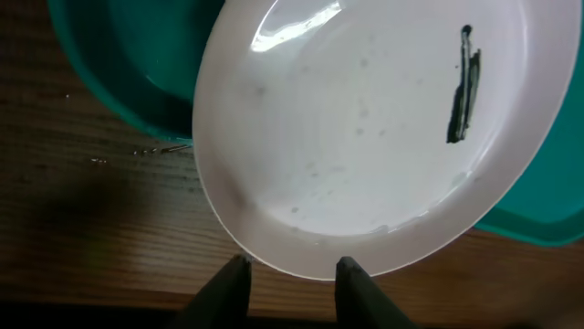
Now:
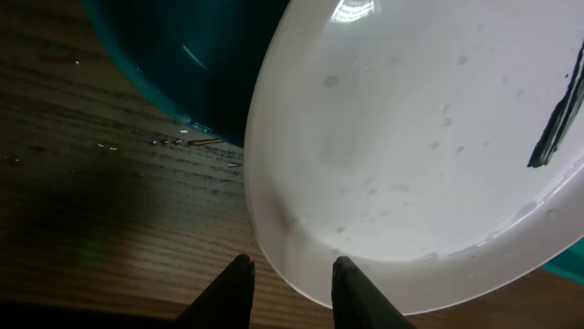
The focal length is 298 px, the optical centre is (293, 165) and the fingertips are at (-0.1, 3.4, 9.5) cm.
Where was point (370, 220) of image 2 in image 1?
[318, 200]
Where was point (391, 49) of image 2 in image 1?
[303, 62]
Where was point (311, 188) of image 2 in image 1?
[264, 177]
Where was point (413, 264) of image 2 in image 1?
[367, 236]
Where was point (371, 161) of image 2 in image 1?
[310, 150]
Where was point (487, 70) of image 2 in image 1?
[389, 68]
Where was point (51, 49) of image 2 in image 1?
[46, 89]
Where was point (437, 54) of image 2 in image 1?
[344, 60]
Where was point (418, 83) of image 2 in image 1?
[334, 84]
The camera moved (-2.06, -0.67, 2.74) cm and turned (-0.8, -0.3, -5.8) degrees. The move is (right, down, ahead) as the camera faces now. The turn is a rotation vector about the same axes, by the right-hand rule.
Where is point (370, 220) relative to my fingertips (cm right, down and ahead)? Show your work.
Same point in image 1: (318, 200)
Lens distortion: small
Corrected for the turn = (318, 200) rotated by (0.8, 0.3, 5.8) degrees = (316, 198)
Parallax in x = 316 - 370 = -54 px
Pixels from centre = 316 - 293 = 23 px
Depth = (focal length · move right - pixels from centre · move ahead) / parallax = (298 · (-2.06) - 23 · 2.74) / (-54) = (-613.88 - 63.02) / (-54) = -676.9 / (-54) = 12.5 cm
Right of the camera = (x - centre x) · depth / focal length = (370 - 293) · 12.5 / 298 = 3.2 cm
Down from the camera = (y - centre y) · depth / focal length = (220 - 165) · 12.5 / 298 = 2.3 cm
Offset = (right, down, depth) - fingertips = (3.2, 2.3, 12.5) - (-0.1, 3.4, 9.5) = (3.3, -1.1, 3.0) cm
If I closed now, would that point be between the fingertips? no
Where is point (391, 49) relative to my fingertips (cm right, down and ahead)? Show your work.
Same point in image 1: (303, 62)
Lens distortion: small
Corrected for the turn = (303, 62) rotated by (0.8, 0.3, 5.8) degrees = (315, 59)
Parallax in x = 315 - 391 = -76 px
Pixels from centre = 315 - 293 = 22 px
Depth = (focal length · move right - pixels from centre · move ahead) / parallax = (298 · (-2.06) - 22 · 2.74) / (-76) = (-613.88 - 60.28) / (-76) = -674.16 / (-76) = 8.9 cm
Right of the camera = (x - centre x) · depth / focal length = (391 - 293) · 8.9 / 298 = 2.9 cm
Down from the camera = (y - centre y) · depth / focal length = (49 - 165) · 8.9 / 298 = -3.5 cm
Offset = (right, down, depth) - fingertips = (2.9, -3.5, 8.9) - (-0.1, 3.4, 9.5) = (3.0, -6.9, -0.6) cm
If I closed now, would that point be between the fingertips? no
